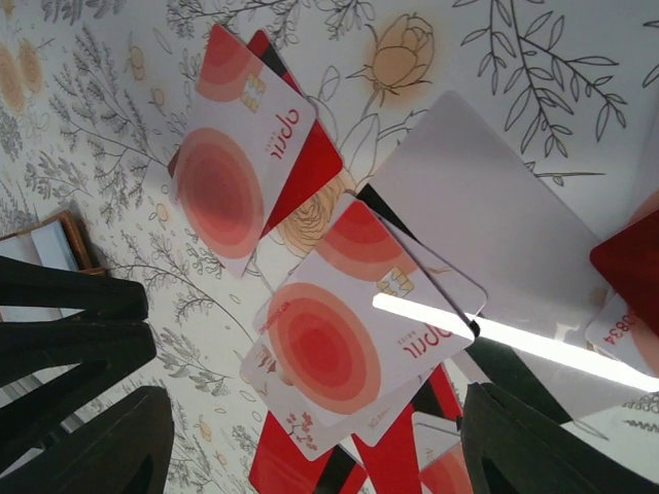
Report the depth value at the surface at [639, 133]. I need it in metres. 0.091
I'm checking: the surface at [278, 143] further than 0.22 meters from the camera? Return a boolean. false
Does the surface at [387, 152] sit beyond the 0.18 meters mark from the camera? Return a boolean. false
How far does the camera sit from the surface at [240, 249] in metres? 0.181
What's the z-distance of the surface at [137, 246] from the camera in metres? 0.240
